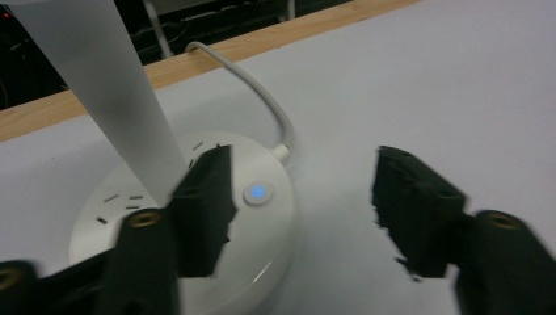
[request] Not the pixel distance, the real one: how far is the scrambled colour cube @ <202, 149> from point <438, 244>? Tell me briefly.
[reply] I don't see the scrambled colour cube anywhere in the frame.
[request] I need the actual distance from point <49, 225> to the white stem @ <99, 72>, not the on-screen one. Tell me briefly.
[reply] About 15.2 cm apart.
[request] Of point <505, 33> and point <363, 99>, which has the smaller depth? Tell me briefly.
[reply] Point <363, 99> sits closer.
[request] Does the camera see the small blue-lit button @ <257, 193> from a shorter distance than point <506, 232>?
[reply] no
